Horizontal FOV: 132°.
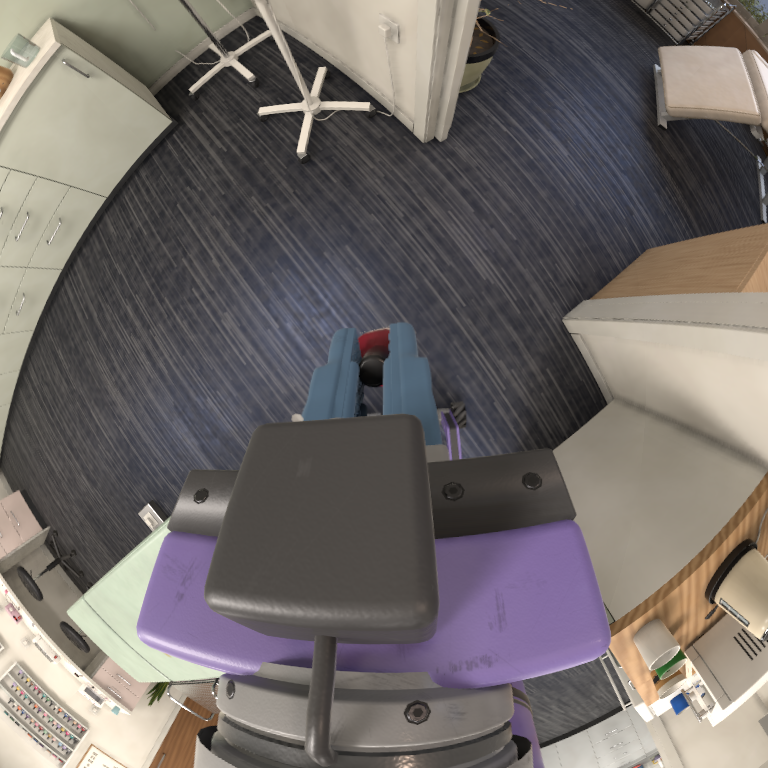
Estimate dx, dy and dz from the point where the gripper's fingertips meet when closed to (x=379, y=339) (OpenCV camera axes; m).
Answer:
(0.001, -0.007, 0.011)

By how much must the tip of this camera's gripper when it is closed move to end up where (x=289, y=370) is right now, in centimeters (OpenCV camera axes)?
(-36.5, -3.7, 110.8)

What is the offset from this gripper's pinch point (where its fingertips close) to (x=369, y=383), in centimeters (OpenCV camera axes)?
(-0.2, 1.6, -2.3)

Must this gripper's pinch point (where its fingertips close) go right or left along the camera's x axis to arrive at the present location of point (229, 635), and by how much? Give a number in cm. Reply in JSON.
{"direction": "left", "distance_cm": 2.5}

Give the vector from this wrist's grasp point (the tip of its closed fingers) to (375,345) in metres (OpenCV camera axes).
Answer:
(-0.001, -0.003, 0.009)

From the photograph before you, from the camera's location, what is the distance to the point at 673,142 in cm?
92.5

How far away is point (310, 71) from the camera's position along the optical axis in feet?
3.31

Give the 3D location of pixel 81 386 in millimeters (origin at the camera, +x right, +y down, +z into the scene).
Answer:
(-1742, 14, 1362)

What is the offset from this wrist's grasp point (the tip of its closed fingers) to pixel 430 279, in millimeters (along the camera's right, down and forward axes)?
(174, -366, 1014)

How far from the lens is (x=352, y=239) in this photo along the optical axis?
3.803ft

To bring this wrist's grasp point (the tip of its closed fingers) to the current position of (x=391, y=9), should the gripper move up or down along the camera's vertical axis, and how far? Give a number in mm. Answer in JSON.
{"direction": "up", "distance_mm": 967}

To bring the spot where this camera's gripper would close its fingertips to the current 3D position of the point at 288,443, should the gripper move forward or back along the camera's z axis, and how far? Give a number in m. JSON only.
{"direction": "back", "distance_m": 0.104}

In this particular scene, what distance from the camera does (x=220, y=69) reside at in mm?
946

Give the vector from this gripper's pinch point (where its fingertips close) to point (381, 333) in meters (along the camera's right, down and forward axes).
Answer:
(0.002, -0.010, 0.013)

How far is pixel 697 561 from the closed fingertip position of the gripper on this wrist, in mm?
802

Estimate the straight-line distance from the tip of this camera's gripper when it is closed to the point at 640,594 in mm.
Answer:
780

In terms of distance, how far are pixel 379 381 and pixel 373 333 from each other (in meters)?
0.04

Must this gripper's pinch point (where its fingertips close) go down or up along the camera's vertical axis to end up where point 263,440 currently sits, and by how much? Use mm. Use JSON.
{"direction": "down", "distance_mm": 26}
